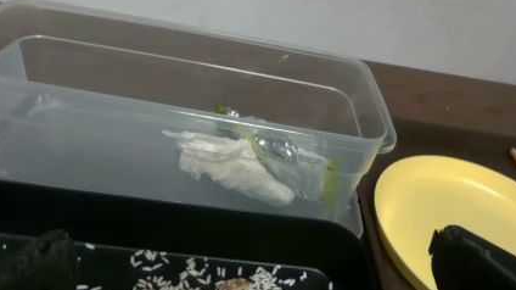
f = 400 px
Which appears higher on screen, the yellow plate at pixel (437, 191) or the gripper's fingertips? the yellow plate at pixel (437, 191)
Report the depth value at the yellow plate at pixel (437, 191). 36.7 cm
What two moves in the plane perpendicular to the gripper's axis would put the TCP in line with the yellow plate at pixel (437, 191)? 17.2 cm right, then 15.9 cm down
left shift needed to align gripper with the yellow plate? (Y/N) N
